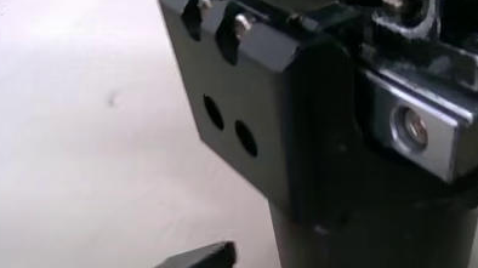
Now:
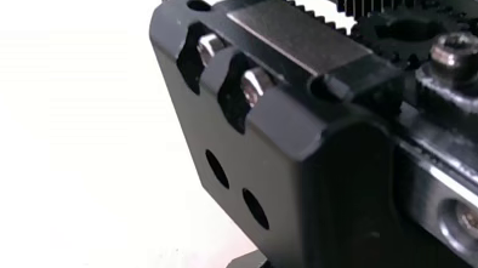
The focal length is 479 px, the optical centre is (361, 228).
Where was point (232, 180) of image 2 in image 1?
[226, 118]
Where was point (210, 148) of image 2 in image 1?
[207, 92]
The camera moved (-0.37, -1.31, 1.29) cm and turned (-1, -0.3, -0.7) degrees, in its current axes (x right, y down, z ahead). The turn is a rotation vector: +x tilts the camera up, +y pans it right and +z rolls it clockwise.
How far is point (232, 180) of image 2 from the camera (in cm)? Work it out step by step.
Match in image 1: (226, 118)
Lens distortion: small
With the camera's turn undone = (226, 118) rotated by (1, 0.3, 0.7) degrees = (230, 108)
Parallax in y = 108 − 180 = -72 px
Pixels from centre = 108 − 228 = -120 px
Depth = (focal length × move down − pixels from centre × move ahead) / parallax = (479 × (-1.31) − (-120) × 1.29) / (-72) = (-627.49 − (-154.8)) / (-72) = -472.69 / (-72) = 6.6 cm
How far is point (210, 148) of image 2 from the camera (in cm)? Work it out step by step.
Match in image 1: (207, 92)
Lens distortion: small
With the camera's turn undone = (207, 92) rotated by (1, 0.3, 0.7) degrees = (211, 81)
Parallax in y = 81 − 148 = -67 px
Pixels from centre = 81 − 228 = -147 px
Depth = (focal length × move down − pixels from centre × move ahead) / parallax = (479 × (-1.31) − (-147) × 1.29) / (-67) = (-627.49 − (-189.63)) / (-67) = -437.86 / (-67) = 6.5 cm
